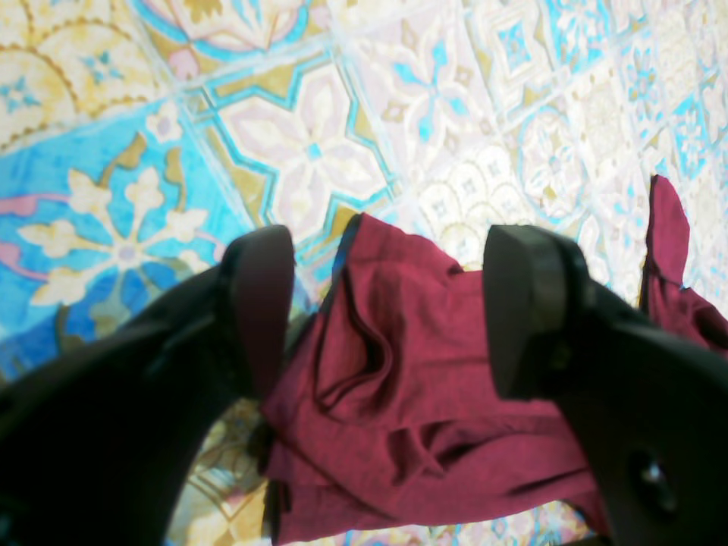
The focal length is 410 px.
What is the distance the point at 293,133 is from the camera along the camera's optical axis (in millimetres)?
195

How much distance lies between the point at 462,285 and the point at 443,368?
0.05m

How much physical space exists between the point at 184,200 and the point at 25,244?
0.171ft

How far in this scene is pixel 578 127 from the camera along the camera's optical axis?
1.036 feet

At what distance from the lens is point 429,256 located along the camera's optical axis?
21.7 cm

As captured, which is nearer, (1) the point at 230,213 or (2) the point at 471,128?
(1) the point at 230,213

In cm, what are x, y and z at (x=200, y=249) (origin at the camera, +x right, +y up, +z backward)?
(-6.6, 1.0, -17.5)

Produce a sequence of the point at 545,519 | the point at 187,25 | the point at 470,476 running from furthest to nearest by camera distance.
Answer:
the point at 545,519 → the point at 470,476 → the point at 187,25

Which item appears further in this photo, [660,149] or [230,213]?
[660,149]

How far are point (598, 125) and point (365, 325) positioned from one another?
282 mm

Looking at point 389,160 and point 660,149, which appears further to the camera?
point 660,149

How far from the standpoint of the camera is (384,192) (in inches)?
8.66

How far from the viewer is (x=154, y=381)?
7.2cm

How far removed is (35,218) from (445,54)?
216 millimetres

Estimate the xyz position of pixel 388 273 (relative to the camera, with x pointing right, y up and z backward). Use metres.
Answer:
(0.012, 0.000, -0.200)

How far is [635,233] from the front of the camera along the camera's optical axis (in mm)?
365

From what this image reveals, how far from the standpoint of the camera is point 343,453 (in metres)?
0.18

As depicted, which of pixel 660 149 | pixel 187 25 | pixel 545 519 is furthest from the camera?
pixel 660 149

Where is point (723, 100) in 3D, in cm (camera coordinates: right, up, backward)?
(45.9, 22.1, -48.3)

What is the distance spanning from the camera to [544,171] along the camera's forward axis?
0.29 meters

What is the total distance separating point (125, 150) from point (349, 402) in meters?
0.14

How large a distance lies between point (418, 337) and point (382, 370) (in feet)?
0.09

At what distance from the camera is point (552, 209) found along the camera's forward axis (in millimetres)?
296
